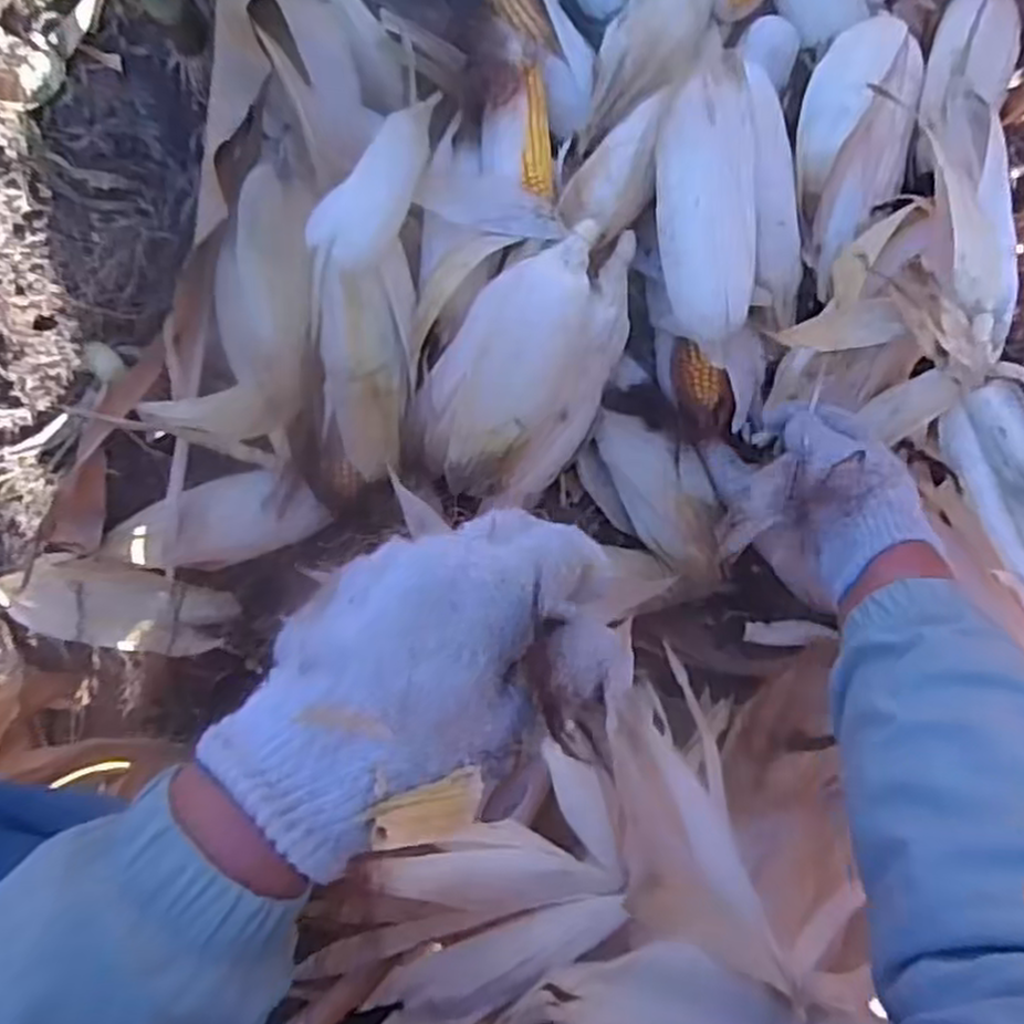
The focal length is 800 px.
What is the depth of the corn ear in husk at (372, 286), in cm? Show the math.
Edges: (404, 108), (367, 481)
True span ≈ 28.8 cm
Span in pixels = sqrt((404 - 367)^2 + (481 - 108)^2) = 375 px
Depth = focal length * true span / span in pixels = 800 * 28.8 / 375 = 61.4 cm
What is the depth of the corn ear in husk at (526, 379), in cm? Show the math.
Edges: (628, 230), (463, 493)
True span ≈ 24.8 cm
Span in pixels = sqrt((628 - 463)^2 + (493 - 230)^2) = 310 px
Depth = focal length * true span / span in pixels = 800 * 24.8 / 310 = 64.0 cm
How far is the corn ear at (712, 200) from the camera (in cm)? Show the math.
Edges: (705, 59), (703, 348)
True span ≈ 21.9 cm
Span in pixels = sqrt((705 - 703)^2 + (348 - 59)^2) = 289 px
Depth = focal length * true span / span in pixels = 800 * 21.9 / 289 = 60.6 cm
